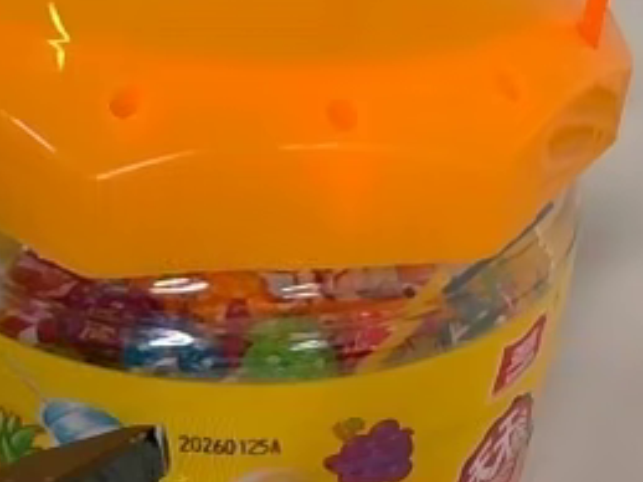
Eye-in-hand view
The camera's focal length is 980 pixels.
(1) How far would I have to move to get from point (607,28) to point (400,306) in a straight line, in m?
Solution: ~0.062 metres
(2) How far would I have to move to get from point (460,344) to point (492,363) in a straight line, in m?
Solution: ~0.012 metres
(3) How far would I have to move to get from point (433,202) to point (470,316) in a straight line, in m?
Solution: ~0.028 metres
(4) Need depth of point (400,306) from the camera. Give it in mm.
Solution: ~153 millimetres
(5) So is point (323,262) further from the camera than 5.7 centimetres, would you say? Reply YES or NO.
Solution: YES
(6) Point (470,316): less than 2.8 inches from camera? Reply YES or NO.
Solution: NO
